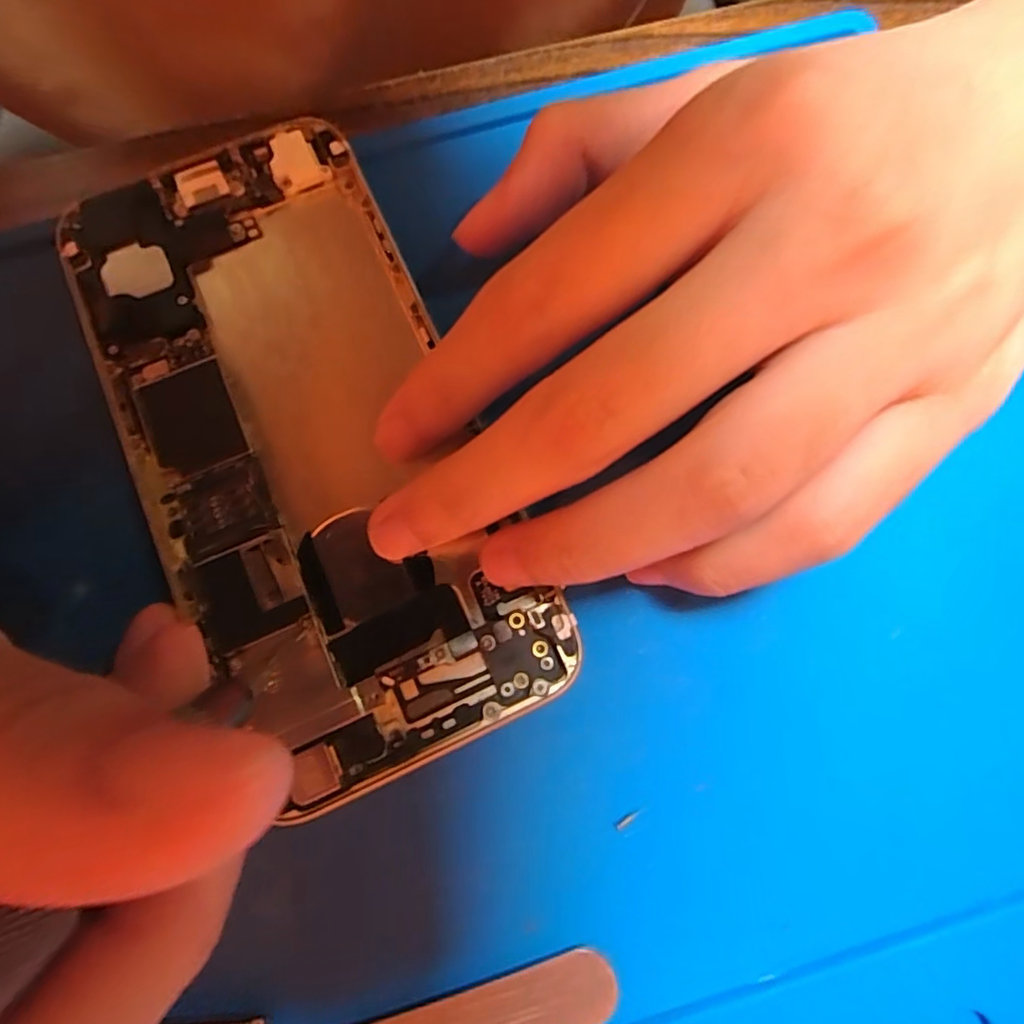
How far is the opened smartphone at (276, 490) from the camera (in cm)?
11.7
